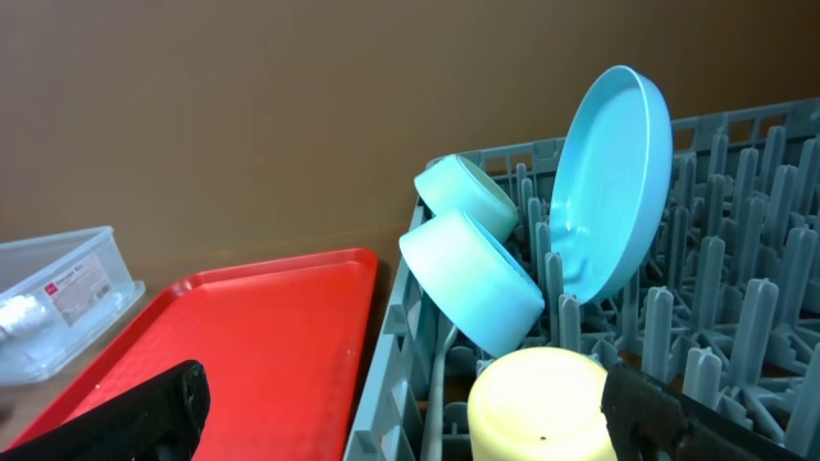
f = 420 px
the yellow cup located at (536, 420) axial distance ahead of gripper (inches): 1.4
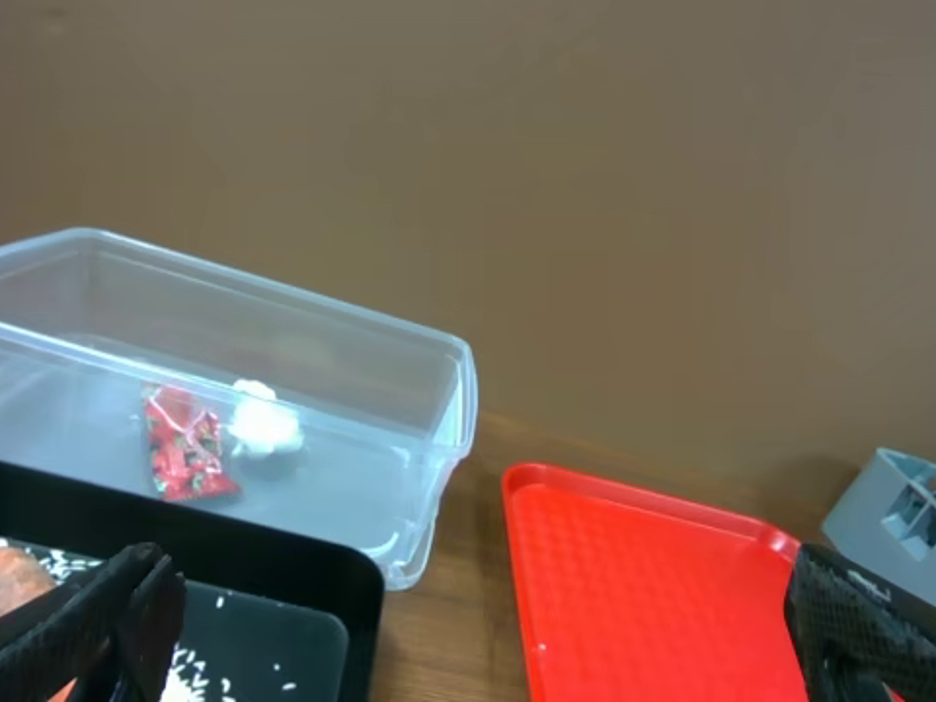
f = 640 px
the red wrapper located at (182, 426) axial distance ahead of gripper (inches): 8.7
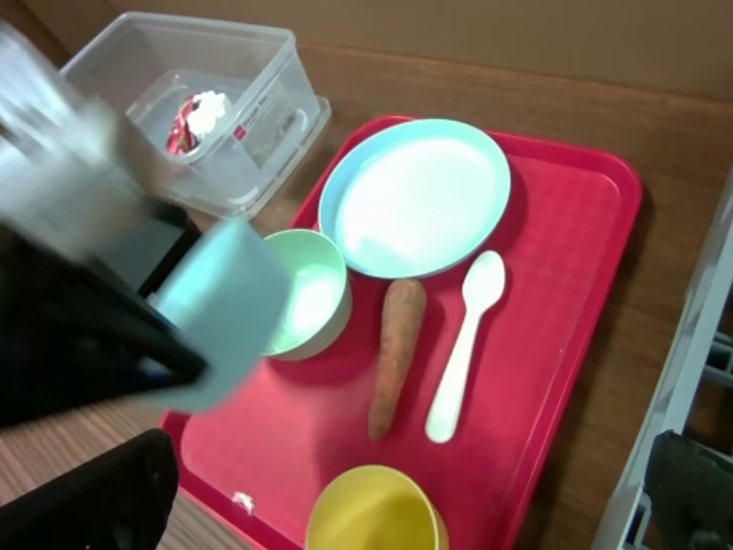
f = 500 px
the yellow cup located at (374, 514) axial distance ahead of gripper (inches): 5.7
